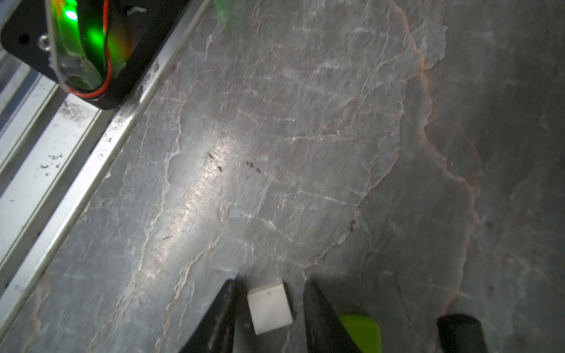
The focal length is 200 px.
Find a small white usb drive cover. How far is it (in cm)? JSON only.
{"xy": [268, 305], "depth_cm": 9.4}
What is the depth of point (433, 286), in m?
0.10
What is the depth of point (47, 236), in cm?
10.3
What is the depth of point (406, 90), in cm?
10.6
